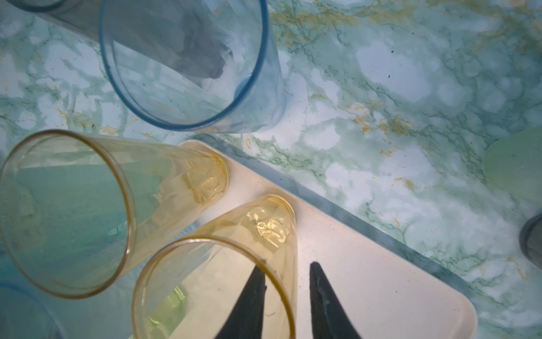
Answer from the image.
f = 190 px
The end effector points straight at the tray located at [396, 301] after shifting 13.0 centimetres to the right and 13.9 centimetres down.
In the left-right direction, the tall amber tumbler located at [65, 232] is displaced from the claw by 14.0 centimetres to the left.
Projected onto the approach axis, the distance from the fingertips to the tray comes to 6.8 centimetres.
In the pointing direction, the distance still to close between the jaws and the tall amber tumbler located at [65, 232] is 2.8 centimetres.
